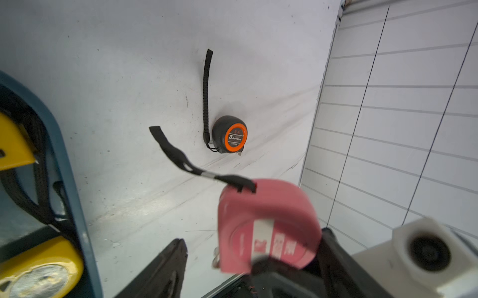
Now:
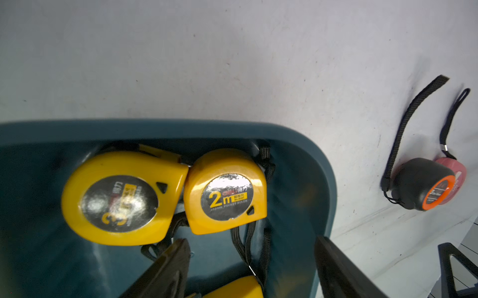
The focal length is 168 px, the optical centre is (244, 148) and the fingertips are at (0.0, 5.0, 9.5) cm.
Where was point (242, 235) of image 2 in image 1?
[33, 194]
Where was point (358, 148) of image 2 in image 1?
[165, 107]
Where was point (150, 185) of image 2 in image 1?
out of view
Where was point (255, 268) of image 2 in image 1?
[62, 227]
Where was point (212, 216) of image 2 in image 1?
out of view
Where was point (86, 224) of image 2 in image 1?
out of view
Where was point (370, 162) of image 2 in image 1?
[185, 119]
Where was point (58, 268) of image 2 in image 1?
out of view
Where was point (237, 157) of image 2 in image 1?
out of view
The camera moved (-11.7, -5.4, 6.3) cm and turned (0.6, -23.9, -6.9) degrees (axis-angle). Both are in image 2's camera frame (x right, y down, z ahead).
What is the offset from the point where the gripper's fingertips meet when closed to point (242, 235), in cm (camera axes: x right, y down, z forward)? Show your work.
In image 1: (33, 194)
Lens distortion: small
With the camera's turn undone = (33, 194) rotated by (-0.6, 23.9, 6.9) degrees = (154, 167)
Shift in x = 154 - 242 = -88 px
Pixels from centre = 154 - 244 = -90 px
Depth = (focal length * move right - pixels from centre * move ahead) / shift = (168 * (-11.7) - (-90) * 6.3) / (-88) = (-1965.6 - (-567)) / (-88) = -1398.6 / (-88) = 15.9 cm
Right of the camera: about -0.2 cm
Down from the camera: about 7.7 cm
From the fingertips = (right, down, depth) - fingertips = (-0.2, 7.7, 15.9) - (0.0, 5.0, 9.5) = (-0.2, 2.7, 6.4) cm
Would the fingertips close on that exact spot? no
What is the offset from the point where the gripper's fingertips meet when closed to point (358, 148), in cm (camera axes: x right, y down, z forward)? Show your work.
In image 1: (165, 107)
Lens distortion: small
With the camera's turn undone = (165, 107) rotated by (-0.6, 23.9, 6.9) degrees = (245, 108)
Shift in x = 245 - 358 = -113 px
Pixels from centre = 245 - 244 = 1 px
Depth = (focal length * move right - pixels from centre * move ahead) / shift = (168 * (-11.7) - 1 * 6.3) / (-113) = (-1965.6 - 6.3) / (-113) = -1971.9 / (-113) = 17.5 cm
Right of the camera = (x - centre x) * depth / focal length = (358 - 244) * 17.5 / 168 = 11.9 cm
Down from the camera = (y - centre y) * depth / focal length = (148 - 148) * 17.5 / 168 = 0.0 cm
From the fingertips = (right, down, depth) - fingertips = (11.9, 0.0, 17.5) - (0.0, 5.0, 9.5) = (11.9, -5.0, 8.0) cm
Would the fingertips close on that exact spot? no
